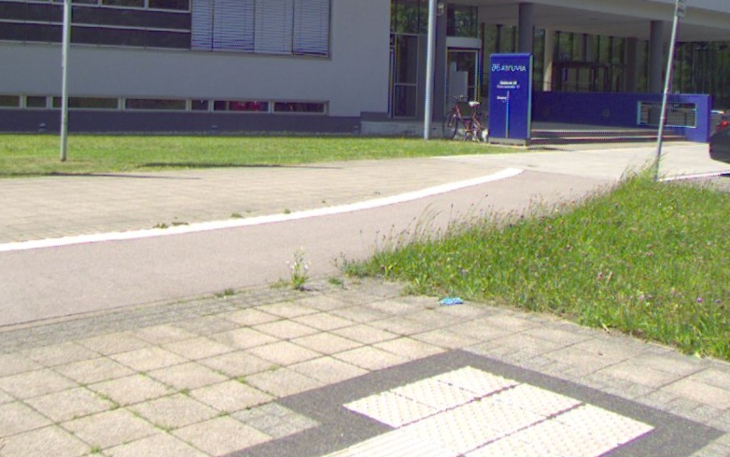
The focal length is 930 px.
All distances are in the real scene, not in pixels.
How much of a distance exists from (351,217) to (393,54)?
68.5 ft

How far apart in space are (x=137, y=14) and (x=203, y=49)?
6.28 feet

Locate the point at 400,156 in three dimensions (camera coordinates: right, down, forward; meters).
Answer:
(0.59, -1.19, 16.07)

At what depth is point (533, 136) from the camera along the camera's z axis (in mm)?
22907

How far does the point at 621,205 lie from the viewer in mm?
9580

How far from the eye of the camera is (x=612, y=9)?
34.8 metres

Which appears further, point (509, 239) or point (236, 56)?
point (236, 56)

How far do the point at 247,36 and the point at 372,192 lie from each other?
13.6 metres

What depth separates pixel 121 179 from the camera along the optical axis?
35.0ft

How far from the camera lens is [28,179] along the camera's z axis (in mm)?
10116

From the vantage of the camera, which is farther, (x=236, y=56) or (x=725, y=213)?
(x=236, y=56)

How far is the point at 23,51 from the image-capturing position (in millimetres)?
20424

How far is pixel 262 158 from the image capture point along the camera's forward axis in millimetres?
14460

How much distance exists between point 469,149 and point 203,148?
5.53 meters

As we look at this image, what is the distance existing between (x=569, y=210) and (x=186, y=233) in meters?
3.90

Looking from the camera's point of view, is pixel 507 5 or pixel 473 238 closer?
pixel 473 238

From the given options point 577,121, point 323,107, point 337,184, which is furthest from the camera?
point 577,121

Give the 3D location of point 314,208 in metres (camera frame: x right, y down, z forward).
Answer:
(-0.52, -0.19, 9.42)

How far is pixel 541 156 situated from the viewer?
17.9 m

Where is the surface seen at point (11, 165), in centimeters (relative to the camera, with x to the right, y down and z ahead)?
(-453, -73, 1142)

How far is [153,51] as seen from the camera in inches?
871

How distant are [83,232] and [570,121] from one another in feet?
75.6

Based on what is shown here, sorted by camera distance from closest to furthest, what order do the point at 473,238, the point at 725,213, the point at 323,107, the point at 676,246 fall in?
the point at 473,238, the point at 676,246, the point at 725,213, the point at 323,107
